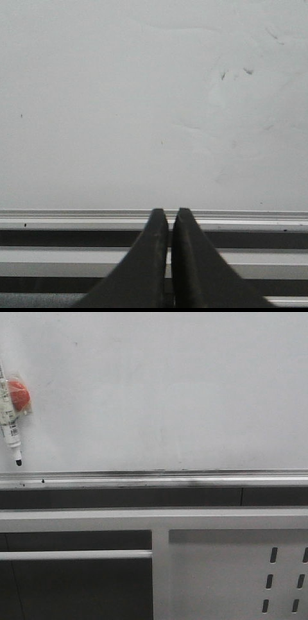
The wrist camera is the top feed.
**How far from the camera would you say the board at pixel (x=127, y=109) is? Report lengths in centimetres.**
23.8 cm

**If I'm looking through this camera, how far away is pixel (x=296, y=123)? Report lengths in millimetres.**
230 mm

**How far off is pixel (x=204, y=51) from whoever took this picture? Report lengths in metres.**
0.217 m

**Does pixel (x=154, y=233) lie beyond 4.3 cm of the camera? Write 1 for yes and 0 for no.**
1

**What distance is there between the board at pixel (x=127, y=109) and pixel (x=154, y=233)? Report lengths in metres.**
0.157 m

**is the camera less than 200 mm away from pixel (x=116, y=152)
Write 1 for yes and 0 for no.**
0

